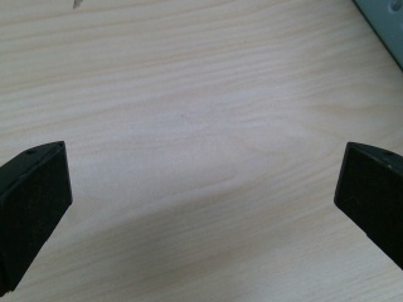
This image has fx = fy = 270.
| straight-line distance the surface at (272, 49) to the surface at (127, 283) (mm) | 167 |
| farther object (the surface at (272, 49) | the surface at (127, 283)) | surface at (272, 49) |
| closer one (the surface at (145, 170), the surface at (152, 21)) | surface at (145, 170) |
